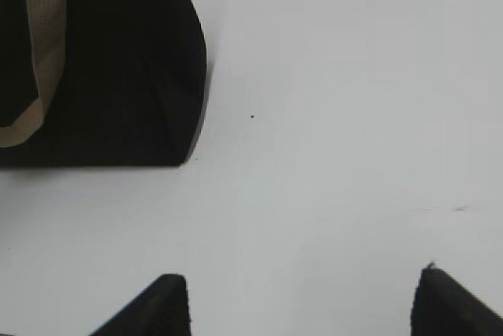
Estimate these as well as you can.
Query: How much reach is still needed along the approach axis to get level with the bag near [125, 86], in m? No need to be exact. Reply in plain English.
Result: Counting only the direction the gripper points, the bag near [125, 86] is ahead of the jaw tips by 0.27 m.
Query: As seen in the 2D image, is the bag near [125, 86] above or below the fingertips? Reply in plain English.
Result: The bag near [125, 86] appears above the fingertips in the 2D image.
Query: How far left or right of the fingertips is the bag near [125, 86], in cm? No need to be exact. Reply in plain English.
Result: Taken left-right from the claw, the bag near [125, 86] is located 13 cm to the left.
